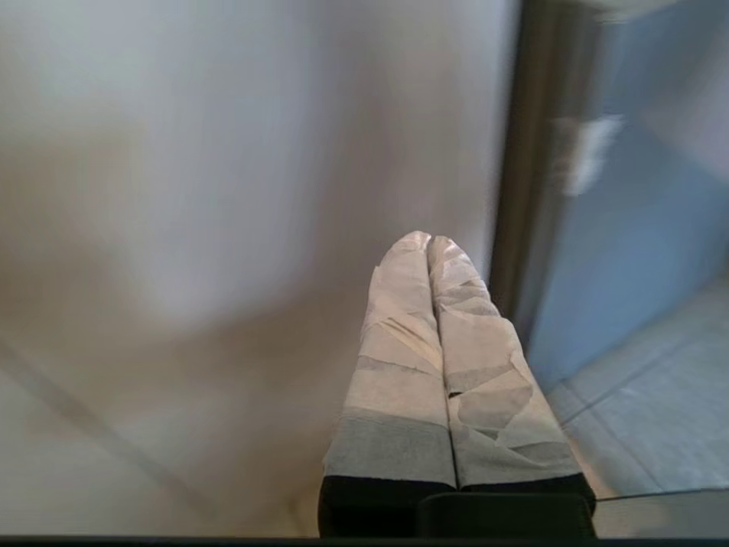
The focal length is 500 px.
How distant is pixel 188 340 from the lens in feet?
1.735

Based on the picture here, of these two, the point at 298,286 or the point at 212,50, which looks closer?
the point at 212,50

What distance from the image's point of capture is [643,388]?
0.999 m

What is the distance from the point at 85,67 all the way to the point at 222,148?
0.349 ft

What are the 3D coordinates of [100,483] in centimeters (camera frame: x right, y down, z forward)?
(-31.8, 25.3, 61.3)

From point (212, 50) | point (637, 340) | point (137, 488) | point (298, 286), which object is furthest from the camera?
point (637, 340)

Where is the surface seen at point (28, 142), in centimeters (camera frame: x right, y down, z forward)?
(-21.8, -8.5, 33.4)

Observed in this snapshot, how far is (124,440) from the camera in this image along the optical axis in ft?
1.913

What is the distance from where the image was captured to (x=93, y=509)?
642mm

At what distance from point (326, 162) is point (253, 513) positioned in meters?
0.699

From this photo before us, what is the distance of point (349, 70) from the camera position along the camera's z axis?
41.4 centimetres

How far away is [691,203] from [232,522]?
90.8 cm

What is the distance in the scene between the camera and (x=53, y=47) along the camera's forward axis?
12.08 inches

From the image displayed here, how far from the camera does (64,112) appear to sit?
13.12 inches

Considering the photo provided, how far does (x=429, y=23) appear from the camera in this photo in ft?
1.382

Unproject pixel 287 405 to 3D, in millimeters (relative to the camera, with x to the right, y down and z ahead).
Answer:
(-111, 184, 712)

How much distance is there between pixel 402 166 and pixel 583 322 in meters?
0.511

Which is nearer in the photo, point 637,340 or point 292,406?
point 292,406

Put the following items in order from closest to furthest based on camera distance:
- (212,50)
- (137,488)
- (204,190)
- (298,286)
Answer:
(212,50), (204,190), (298,286), (137,488)

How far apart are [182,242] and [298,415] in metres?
0.389

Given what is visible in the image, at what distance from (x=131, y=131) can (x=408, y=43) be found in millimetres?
230

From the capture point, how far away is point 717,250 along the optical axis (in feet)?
3.142
